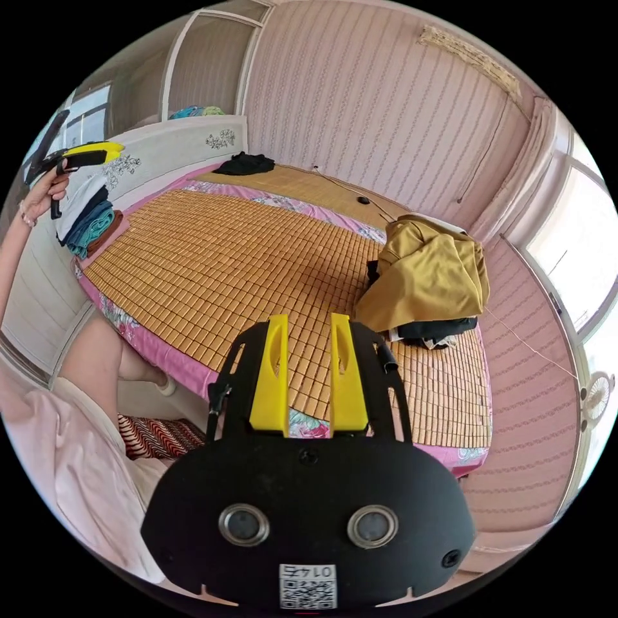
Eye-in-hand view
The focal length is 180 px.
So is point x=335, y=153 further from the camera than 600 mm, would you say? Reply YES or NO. YES
